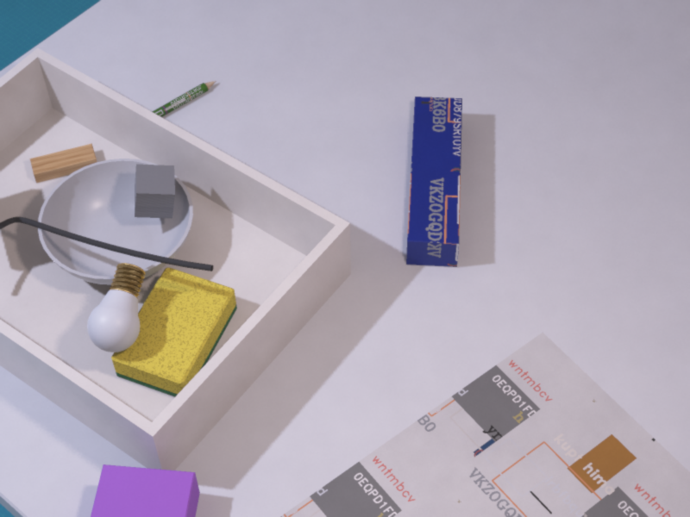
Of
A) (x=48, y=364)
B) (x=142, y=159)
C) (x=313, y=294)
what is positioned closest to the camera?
(x=48, y=364)

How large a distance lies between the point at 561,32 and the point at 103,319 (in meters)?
0.60

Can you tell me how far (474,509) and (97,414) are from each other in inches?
12.43

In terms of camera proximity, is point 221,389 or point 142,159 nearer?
point 221,389

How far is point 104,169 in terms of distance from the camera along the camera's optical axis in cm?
120.1

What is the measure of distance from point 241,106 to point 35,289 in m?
0.29

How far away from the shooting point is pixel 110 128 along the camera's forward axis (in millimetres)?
1252

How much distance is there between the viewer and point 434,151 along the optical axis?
3.977 feet

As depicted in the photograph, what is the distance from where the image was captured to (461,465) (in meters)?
1.05

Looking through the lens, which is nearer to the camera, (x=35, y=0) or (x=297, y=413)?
(x=297, y=413)

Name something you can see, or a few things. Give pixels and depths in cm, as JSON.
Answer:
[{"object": "box", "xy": [435, 183], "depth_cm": 118.8}, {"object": "sponge", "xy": [176, 332], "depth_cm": 109.7}]

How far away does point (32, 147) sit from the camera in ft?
4.16

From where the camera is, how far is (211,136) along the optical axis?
50.31 inches

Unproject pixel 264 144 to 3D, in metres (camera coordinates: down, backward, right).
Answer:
(-0.114, -1.270, -0.080)

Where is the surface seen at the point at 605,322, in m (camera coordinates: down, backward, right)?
(0.057, -1.135, 0.232)

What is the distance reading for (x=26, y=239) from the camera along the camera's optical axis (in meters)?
1.20

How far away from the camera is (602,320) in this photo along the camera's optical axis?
1.14 m

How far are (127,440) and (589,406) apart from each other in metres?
0.39
